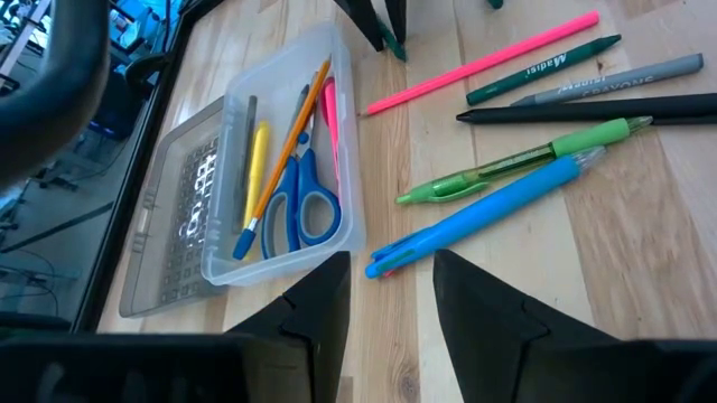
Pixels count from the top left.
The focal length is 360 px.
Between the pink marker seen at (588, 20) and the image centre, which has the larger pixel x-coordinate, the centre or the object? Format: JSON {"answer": "the object"}
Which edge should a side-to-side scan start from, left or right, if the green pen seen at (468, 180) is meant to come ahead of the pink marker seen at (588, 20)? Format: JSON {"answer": "left"}
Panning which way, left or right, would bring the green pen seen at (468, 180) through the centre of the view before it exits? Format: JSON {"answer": "right"}
